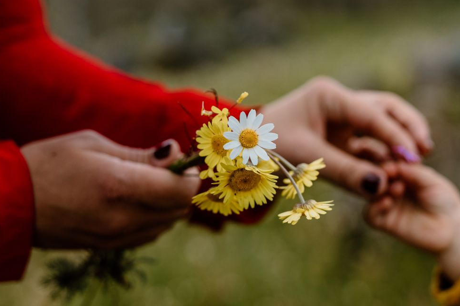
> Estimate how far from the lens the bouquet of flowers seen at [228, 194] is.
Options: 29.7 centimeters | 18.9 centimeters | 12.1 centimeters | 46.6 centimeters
46.6 centimeters
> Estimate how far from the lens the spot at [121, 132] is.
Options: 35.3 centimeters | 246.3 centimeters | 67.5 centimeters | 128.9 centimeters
67.5 centimeters
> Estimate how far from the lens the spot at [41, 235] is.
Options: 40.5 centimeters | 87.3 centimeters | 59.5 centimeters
59.5 centimeters
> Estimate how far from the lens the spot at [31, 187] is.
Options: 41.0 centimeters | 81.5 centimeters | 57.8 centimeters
57.8 centimeters
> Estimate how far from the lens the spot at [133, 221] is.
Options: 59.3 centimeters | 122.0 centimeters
59.3 centimeters
